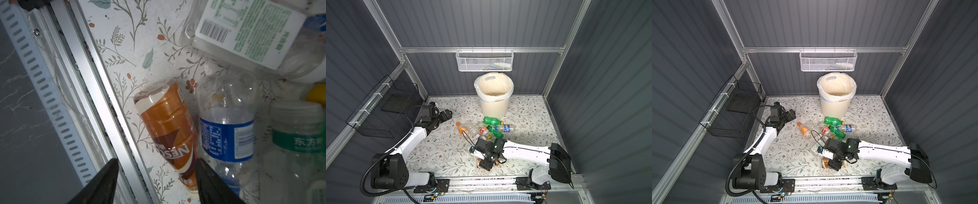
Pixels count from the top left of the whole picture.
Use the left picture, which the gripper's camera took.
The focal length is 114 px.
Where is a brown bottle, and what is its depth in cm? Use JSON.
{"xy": [167, 127], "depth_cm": 12.1}
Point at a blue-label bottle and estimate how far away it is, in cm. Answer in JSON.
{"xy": [227, 134], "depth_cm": 11.9}
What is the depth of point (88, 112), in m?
0.194
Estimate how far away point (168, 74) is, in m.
0.171
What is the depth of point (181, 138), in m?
0.124
